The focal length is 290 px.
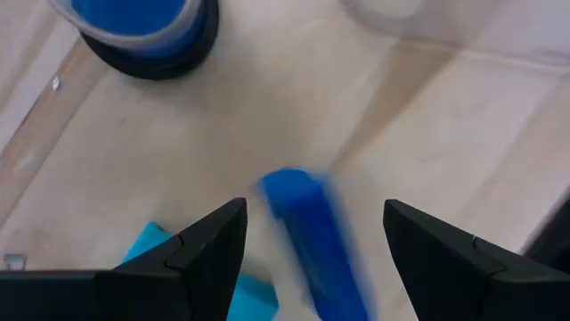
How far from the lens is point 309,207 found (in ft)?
0.397

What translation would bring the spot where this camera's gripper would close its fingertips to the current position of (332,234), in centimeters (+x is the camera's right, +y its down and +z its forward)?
(1.0, 1.3, 1.7)

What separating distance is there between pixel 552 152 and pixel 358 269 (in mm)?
120

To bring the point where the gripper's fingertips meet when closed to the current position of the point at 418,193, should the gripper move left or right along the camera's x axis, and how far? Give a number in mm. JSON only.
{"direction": "right", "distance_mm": 52}

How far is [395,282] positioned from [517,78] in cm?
11.4

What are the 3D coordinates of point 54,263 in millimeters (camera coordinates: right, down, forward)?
(-88, 38, 108)

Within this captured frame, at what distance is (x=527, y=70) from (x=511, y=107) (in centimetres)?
1.8

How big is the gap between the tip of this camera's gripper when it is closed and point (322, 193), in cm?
1.7

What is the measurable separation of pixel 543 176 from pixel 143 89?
19.7cm

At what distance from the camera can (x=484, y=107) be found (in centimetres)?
13.5

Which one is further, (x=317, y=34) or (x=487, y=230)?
(x=487, y=230)

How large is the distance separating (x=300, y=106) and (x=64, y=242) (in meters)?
0.104

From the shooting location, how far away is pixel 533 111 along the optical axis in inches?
5.55

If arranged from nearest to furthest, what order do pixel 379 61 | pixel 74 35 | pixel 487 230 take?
pixel 74 35
pixel 379 61
pixel 487 230

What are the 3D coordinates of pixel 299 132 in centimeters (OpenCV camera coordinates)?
(0.5, -1.2, 11.9)

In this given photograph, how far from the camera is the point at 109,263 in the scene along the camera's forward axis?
0.369ft

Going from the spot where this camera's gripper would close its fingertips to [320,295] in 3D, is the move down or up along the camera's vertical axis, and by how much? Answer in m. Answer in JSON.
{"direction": "down", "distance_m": 0.042}

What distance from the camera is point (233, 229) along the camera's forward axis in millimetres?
87

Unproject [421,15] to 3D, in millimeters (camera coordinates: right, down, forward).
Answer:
(57, -62, 120)

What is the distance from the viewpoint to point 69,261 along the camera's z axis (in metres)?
0.109

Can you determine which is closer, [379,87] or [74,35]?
[74,35]

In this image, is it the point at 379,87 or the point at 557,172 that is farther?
the point at 557,172

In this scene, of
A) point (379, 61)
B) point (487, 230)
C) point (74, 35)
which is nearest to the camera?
point (74, 35)

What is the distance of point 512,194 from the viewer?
0.149 m

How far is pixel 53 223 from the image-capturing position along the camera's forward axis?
0.106 metres

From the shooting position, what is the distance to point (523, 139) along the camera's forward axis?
14.3cm

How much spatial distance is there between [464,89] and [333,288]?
0.109 m
